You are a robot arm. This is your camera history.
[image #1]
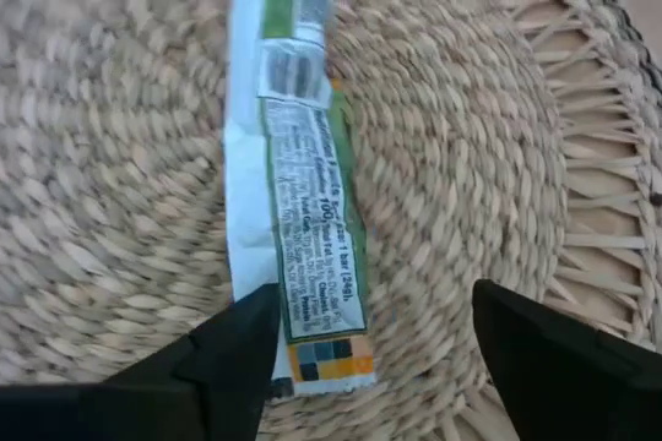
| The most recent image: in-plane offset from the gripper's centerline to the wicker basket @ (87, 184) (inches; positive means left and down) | (3.6, -0.9) |
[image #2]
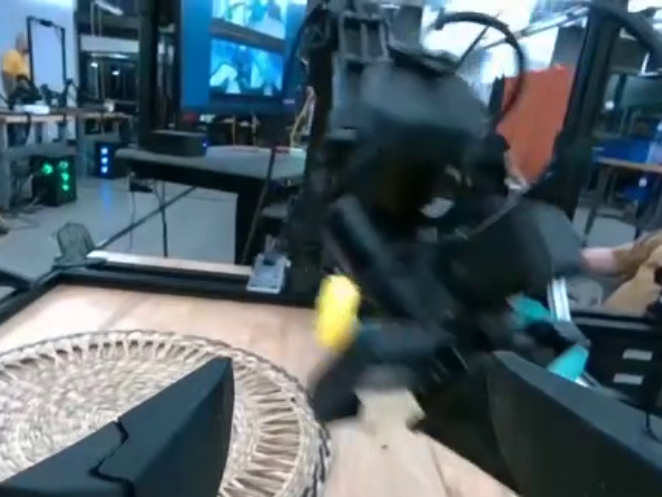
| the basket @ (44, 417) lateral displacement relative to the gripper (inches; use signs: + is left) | 9.7 |
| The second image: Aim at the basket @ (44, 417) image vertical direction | down |
